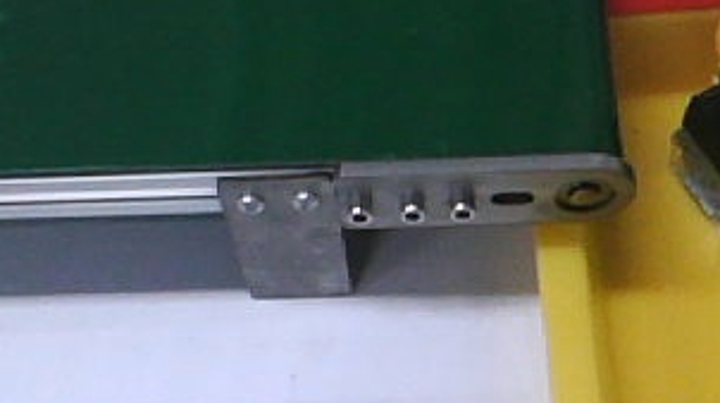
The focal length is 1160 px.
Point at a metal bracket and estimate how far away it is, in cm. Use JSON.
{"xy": [282, 218], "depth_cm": 33.6}
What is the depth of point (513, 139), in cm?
31.7
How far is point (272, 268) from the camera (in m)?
0.37
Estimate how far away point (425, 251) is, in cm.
38.9
